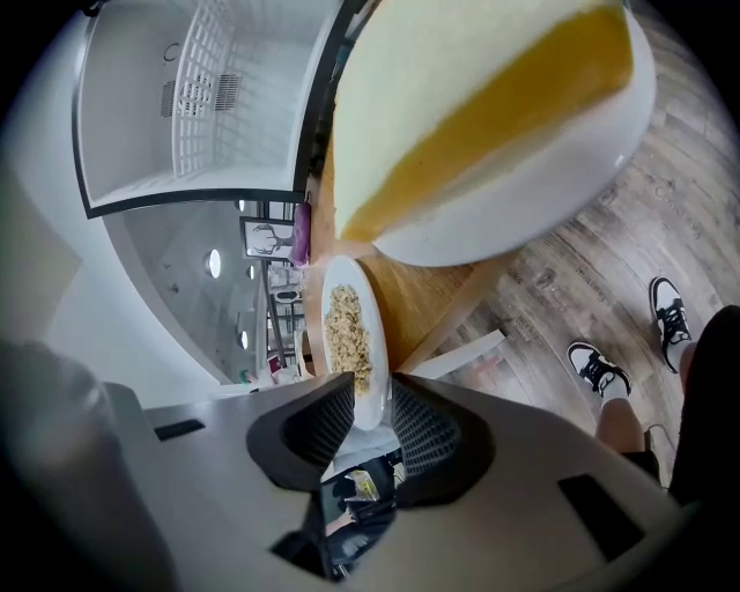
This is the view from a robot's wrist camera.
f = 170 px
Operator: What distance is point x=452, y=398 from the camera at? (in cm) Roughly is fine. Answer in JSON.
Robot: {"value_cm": 7}
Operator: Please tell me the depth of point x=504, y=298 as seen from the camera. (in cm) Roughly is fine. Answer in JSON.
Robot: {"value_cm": 65}
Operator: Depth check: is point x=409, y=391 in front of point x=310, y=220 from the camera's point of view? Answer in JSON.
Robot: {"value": true}
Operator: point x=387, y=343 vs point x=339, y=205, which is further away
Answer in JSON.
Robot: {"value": "point x=387, y=343"}
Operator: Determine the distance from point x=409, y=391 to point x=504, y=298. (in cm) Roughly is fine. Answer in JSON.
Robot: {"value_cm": 80}
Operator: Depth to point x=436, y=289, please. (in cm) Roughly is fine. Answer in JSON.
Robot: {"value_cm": 7}
